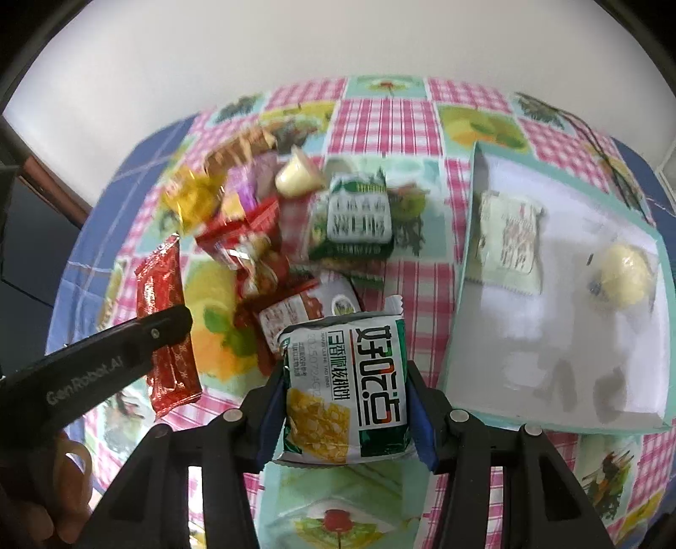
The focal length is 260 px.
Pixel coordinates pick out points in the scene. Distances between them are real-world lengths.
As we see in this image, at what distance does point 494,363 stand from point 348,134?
0.27 metres

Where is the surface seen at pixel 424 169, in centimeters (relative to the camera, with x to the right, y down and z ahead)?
(7.9, -12.3, 22.0)

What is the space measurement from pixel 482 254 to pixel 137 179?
0.55 metres

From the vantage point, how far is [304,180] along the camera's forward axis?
0.21 metres

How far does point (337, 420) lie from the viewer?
3.70 inches

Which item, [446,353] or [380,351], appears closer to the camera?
[380,351]

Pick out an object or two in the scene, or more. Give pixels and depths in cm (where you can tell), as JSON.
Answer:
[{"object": "black cable", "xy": [592, 139]}, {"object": "red bag", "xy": [249, 241], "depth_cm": 16.9}, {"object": "green-and-white snack packet", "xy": [347, 384], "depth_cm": 9.8}, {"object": "brown-red packet", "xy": [304, 313], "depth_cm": 16.5}, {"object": "pale green packet", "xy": [509, 241], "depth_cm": 16.0}, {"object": "wrapped yellow bun", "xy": [625, 275]}]

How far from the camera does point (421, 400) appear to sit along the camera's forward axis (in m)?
0.08

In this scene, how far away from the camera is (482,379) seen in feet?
0.49

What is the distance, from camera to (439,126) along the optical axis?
23.4 centimetres

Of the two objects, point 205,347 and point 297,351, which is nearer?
point 297,351

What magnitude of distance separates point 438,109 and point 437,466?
352mm

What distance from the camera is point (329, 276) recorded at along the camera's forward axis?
0.17 m

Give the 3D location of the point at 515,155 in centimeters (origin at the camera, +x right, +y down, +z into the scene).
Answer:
(16.6, -13.7, 18.1)

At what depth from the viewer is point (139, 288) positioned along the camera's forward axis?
147 mm

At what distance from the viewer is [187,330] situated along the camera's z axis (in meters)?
0.13

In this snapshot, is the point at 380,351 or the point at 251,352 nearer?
the point at 380,351

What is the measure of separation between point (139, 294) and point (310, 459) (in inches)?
6.22
